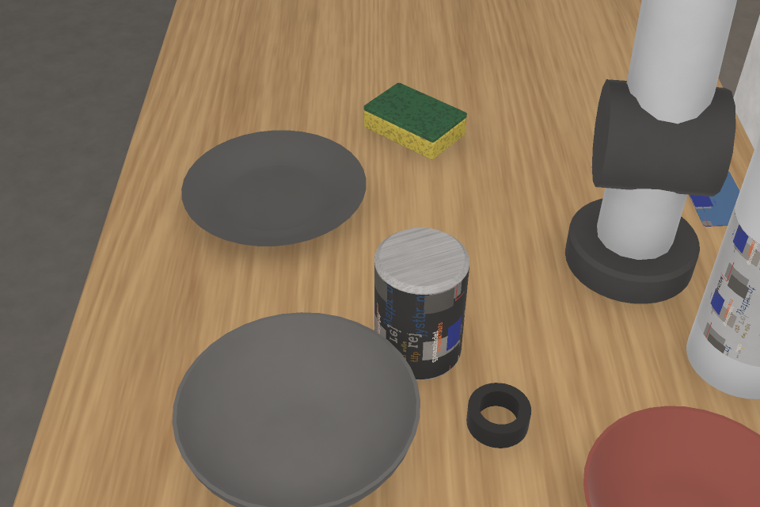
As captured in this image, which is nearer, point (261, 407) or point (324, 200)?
point (261, 407)

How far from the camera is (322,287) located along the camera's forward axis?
0.837m

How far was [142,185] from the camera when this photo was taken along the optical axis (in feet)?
3.098

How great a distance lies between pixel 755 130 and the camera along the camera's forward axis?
63.11 inches

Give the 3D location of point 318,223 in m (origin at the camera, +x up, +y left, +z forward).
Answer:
(0.030, 0.060, 0.888)

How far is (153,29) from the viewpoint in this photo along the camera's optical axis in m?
2.704

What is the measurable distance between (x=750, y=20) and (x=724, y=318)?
7.673 feet

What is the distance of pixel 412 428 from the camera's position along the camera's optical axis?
0.660 metres

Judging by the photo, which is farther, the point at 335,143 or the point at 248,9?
the point at 248,9

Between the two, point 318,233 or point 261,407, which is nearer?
point 261,407

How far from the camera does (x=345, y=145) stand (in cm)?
99.6

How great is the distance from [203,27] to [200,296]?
0.487 metres

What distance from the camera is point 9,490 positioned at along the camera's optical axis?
1.568 metres

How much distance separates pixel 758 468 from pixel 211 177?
57.2cm

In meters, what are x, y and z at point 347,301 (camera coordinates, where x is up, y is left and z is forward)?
(-0.043, 0.029, 0.825)

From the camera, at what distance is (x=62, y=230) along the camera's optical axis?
2054 millimetres

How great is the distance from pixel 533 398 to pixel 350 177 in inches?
12.23

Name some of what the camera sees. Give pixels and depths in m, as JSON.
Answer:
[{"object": "plate", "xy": [274, 188], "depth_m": 0.936}, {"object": "bowl", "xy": [296, 412], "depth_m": 0.730}]
